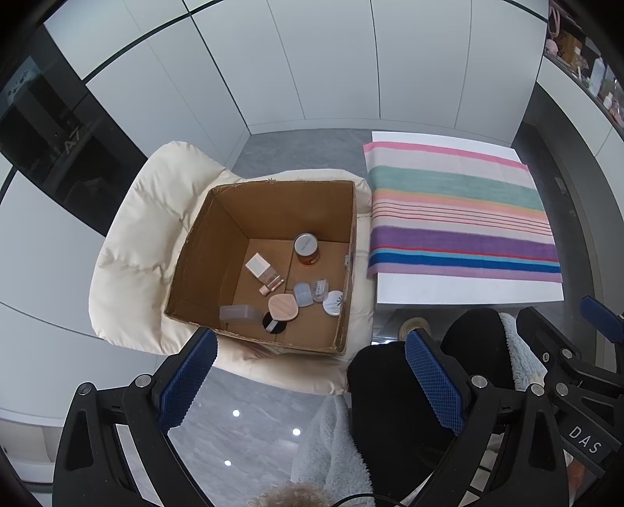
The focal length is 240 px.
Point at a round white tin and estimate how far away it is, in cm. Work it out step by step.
Position in the image: (333, 302)
Opposite edges: (329, 314), (335, 290)
Apparent size = sqrt((335 - 329)^2 + (314 - 290)^2) = 25 px
Actual size: about 5.4 cm
Distance = focal length * actual size / apparent size = 240 * 5.4 / 25 = 51.8 cm
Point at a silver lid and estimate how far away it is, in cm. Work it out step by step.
Position in the image: (307, 249)
Opposite edges: (304, 233), (308, 265)
Apparent size = sqrt((308 - 304)^2 + (265 - 233)^2) = 32 px
Actual size: about 7.2 cm
Distance = focal length * actual size / apparent size = 240 * 7.2 / 32 = 54.0 cm
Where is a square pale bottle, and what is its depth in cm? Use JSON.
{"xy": [260, 267], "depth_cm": 52.5}
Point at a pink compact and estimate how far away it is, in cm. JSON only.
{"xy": [283, 306], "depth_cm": 50.8}
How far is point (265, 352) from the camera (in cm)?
43.6
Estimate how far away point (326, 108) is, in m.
1.201
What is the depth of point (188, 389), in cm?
7.6
